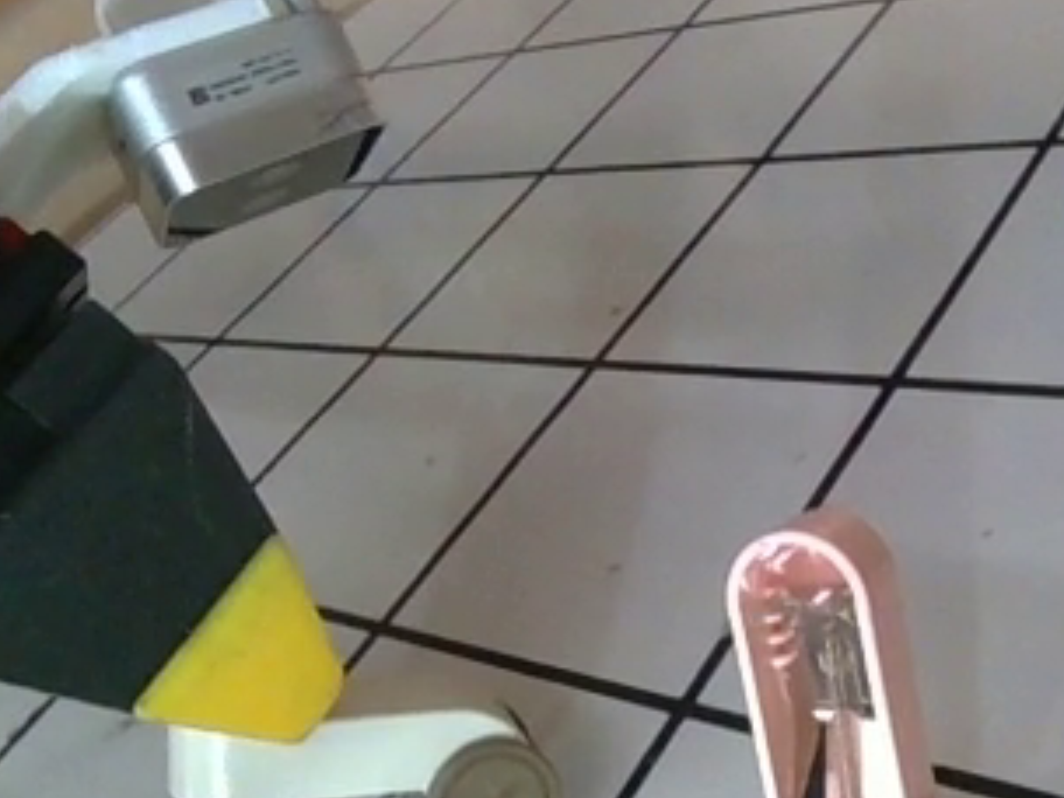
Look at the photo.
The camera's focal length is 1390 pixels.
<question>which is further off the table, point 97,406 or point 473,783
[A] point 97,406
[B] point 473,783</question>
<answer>[A] point 97,406</answer>
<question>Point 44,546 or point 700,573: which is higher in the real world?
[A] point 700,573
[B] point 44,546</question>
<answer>[B] point 44,546</answer>
